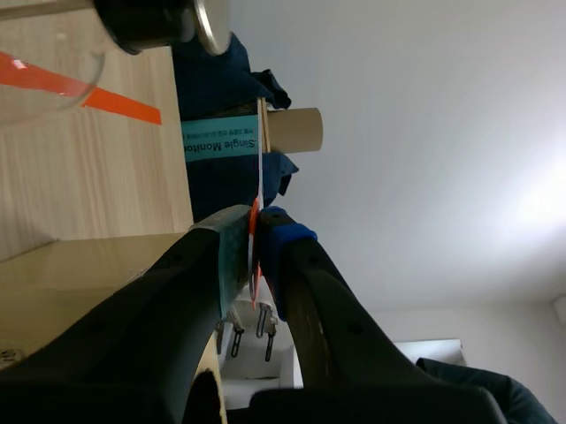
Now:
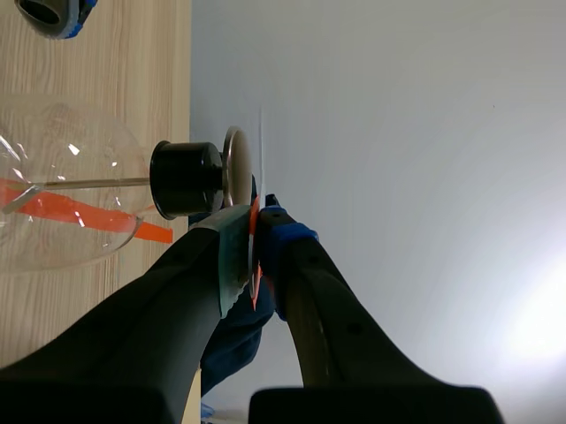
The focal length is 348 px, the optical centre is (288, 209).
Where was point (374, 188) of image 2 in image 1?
[380, 60]
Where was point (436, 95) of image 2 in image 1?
out of view
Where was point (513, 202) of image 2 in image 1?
[533, 69]
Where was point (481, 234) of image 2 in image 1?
[493, 107]
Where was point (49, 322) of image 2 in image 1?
[34, 200]
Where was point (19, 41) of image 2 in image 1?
out of view
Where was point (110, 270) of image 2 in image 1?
[95, 149]
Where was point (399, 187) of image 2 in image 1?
[408, 58]
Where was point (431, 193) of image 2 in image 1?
[443, 62]
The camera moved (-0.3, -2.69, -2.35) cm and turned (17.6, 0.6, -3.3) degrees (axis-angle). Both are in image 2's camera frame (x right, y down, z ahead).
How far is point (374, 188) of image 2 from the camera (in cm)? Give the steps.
Same point in image 1: (380, 60)
Lens distortion: small
Without the rotation = (380, 60) rotated by (-17.6, -0.6, 3.3) degrees = (374, 180)
Disparity in y = 180 - 188 = -8 px, too small to triangulate
Estimated depth ~ 108.3 cm
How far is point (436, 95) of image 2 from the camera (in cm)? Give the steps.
Same point in image 1: out of view, so can't triangulate
Estimated depth ~ 92.0 cm
